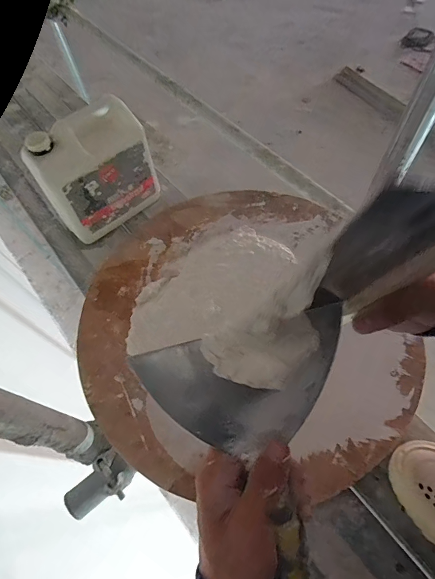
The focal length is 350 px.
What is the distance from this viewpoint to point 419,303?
226 mm

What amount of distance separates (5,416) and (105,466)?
0.251 metres

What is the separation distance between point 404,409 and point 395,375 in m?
0.052

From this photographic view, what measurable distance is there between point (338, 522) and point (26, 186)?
91.5cm

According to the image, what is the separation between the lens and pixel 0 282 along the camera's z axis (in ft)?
7.701

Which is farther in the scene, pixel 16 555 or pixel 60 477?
pixel 60 477

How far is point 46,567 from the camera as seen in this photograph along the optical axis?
67.8 centimetres

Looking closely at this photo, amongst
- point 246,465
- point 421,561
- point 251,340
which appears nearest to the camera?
point 251,340

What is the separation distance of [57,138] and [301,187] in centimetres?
60.2

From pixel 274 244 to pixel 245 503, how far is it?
1.660ft

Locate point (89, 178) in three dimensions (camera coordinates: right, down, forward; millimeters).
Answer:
(-231, -200, 632)

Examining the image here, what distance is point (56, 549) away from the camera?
71.5 cm

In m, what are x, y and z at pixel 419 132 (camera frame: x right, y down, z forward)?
(0.306, -0.239, 0.532)

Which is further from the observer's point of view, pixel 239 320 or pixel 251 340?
pixel 239 320

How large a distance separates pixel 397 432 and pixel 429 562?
0.159 meters

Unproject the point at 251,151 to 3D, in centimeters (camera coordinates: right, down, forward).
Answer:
(9.6, -39.0, 99.0)

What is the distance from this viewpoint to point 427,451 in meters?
0.477

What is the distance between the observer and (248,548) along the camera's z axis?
0.702 feet

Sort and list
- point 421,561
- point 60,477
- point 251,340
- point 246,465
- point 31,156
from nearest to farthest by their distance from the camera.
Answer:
1. point 251,340
2. point 246,465
3. point 421,561
4. point 31,156
5. point 60,477

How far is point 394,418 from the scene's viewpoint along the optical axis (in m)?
0.527

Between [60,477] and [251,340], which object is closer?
[251,340]

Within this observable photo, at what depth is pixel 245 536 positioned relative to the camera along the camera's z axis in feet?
0.712

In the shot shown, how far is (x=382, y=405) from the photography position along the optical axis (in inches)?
21.28
